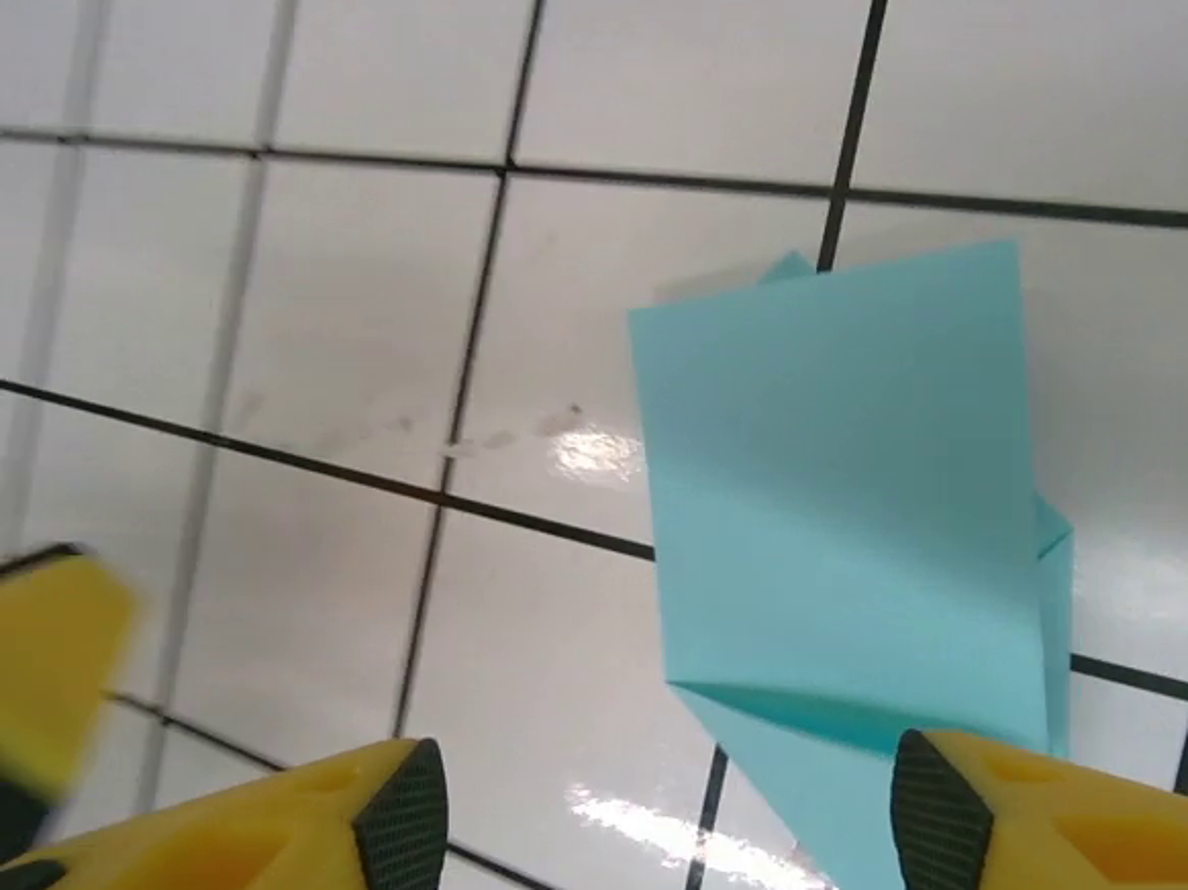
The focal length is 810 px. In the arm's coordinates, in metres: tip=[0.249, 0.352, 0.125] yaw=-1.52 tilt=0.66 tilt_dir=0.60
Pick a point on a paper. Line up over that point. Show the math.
Paper: at (864, 558)
Spot straight below the gripper: (837, 660)
Gap right in the picture ≈ 0.008 m
Gap up in the picture ≈ 0.024 m
Picture right, in the arm's axes = (cos(yaw), sin(yaw)) = (cos(-1.52), sin(-1.52)) = (0.051, -0.999)
Picture up, in the arm's axes = (-sin(yaw), cos(yaw)) = (0.999, 0.051)
Move = gap right × picture right + gap up × picture up = 0.008 × (0.051, -0.999) + 0.024 × (0.999, 0.051) = (0.024, -0.007) m
Target = tip + move = (0.249, 0.352) + (0.024, -0.007) = (0.273, 0.345) m
Distance to move = √(0.024² + (-0.007)²) = 0.025 m
Lined up already (within 0.02 m)? 0.025 ≥ 0.02, so no
